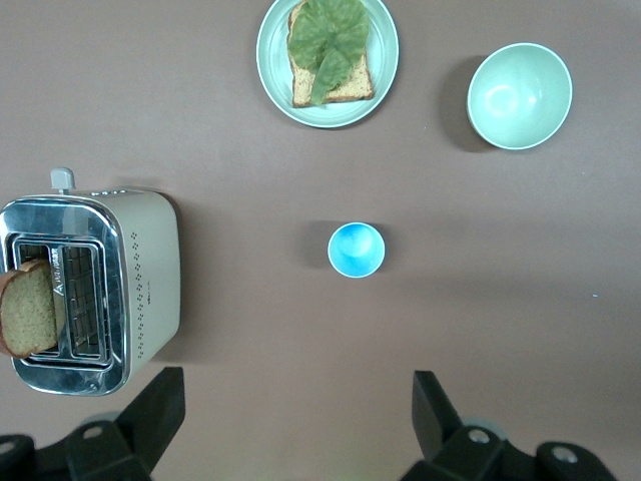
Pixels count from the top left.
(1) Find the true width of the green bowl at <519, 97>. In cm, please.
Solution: ~13.6 centimetres
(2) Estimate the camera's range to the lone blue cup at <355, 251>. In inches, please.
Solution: ~23.5 inches
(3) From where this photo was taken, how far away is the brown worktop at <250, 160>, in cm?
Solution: ~59.4 centimetres
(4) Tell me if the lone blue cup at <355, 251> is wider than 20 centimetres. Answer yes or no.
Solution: no
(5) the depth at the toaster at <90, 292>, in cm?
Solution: ~49.1 centimetres
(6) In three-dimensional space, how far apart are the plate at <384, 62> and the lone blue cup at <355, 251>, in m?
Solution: ~0.275 metres
